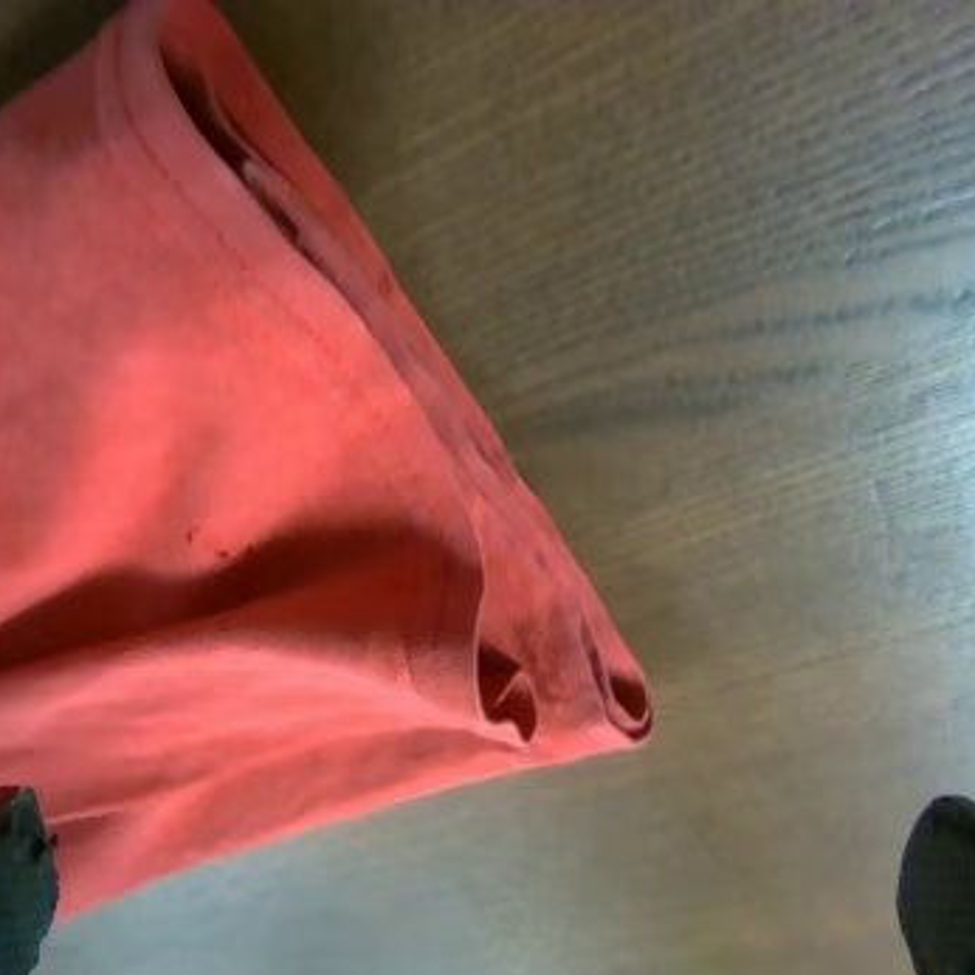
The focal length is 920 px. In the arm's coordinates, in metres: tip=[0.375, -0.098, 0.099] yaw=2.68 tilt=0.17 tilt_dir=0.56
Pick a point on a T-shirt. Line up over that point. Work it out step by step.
T-shirt: pixel (74, 525)
Where the gripper would land: (528, 382)
Offset right in the picture: about -0.090 m
Offset up in the picture: about -0.025 m
Picture right, in the arm's axes = (cos(yaw), sin(yaw)) = (cos(2.68), sin(2.68)) = (-0.895, 0.445)
Picture up, in the arm's axes = (-sin(yaw), cos(yaw)) = (-0.445, -0.895)
Move = offset right * picture right + offset up * picture up = -0.090 * (-0.895, 0.445) + (-0.025) * (-0.445, -0.895) = (0.092, -0.018) m
New position = tip + move = (0.375, -0.098) + (0.092, -0.018) = (0.467, -0.116) m
Distance to move = sqrt(0.092^2 + (-0.018)^2) = 0.094 m
Already lined up (within 0.02 m)? 0.094 >= 0.02, so no
